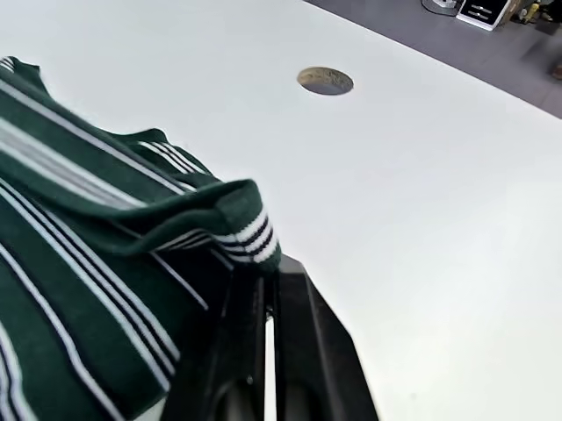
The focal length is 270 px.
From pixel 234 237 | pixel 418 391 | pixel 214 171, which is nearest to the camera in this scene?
pixel 234 237

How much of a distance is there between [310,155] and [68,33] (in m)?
0.321

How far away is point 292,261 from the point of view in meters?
0.084

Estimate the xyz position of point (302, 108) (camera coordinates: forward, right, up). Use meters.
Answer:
(0.266, 0.024, 0.122)

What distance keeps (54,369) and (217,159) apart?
6.36 inches

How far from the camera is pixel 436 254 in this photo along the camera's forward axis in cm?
18.4

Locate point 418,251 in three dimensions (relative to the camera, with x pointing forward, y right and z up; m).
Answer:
(0.184, 0.097, -0.014)

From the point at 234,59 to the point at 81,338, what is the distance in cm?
30.5

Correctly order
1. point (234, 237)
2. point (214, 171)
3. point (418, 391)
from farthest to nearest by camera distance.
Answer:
point (214, 171)
point (418, 391)
point (234, 237)

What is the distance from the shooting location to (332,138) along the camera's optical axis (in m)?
0.244

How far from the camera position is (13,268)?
0.472 ft

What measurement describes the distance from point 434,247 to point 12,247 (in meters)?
0.261

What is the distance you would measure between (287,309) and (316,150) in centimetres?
19.4

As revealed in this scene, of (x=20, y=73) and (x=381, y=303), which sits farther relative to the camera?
(x=20, y=73)

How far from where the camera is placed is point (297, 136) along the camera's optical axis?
0.242 meters

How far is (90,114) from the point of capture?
226 mm

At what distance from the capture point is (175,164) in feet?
0.640

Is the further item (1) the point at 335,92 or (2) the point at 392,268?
(1) the point at 335,92

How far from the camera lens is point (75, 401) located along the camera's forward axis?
116 mm

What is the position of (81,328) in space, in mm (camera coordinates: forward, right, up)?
(132, -97, -48)

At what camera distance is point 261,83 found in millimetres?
281

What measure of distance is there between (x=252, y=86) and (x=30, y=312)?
0.259 metres
